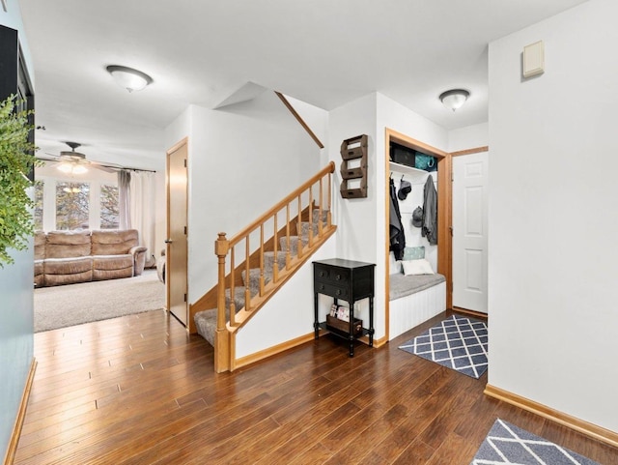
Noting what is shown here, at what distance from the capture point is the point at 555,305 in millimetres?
1765

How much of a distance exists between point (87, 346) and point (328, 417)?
244 cm

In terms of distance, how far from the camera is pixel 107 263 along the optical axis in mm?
5996

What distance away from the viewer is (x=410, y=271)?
3.80 m

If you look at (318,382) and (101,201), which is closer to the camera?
(318,382)

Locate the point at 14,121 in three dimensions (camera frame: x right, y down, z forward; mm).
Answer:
(-720, -271, 718)

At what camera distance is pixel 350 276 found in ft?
8.35

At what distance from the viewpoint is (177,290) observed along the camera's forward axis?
3.60m

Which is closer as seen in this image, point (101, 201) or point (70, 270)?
point (70, 270)

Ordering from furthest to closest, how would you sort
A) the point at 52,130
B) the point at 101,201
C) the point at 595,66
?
the point at 101,201, the point at 52,130, the point at 595,66

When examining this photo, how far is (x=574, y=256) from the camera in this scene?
5.58 ft

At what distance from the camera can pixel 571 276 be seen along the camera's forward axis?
1.71m

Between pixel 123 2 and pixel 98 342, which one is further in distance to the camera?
pixel 98 342

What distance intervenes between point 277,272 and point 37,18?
7.71ft

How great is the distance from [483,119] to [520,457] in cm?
334

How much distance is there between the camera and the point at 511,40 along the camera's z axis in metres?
1.92

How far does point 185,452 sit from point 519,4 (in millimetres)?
3035

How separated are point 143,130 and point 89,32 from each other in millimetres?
2398

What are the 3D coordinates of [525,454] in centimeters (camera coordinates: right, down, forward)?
(110, 113, 149)

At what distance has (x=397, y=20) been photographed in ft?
5.96

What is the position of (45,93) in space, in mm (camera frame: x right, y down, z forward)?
(-2639, -1395, 2951)

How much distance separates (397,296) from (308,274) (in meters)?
0.96

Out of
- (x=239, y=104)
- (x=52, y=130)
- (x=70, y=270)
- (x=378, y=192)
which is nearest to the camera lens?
(x=378, y=192)
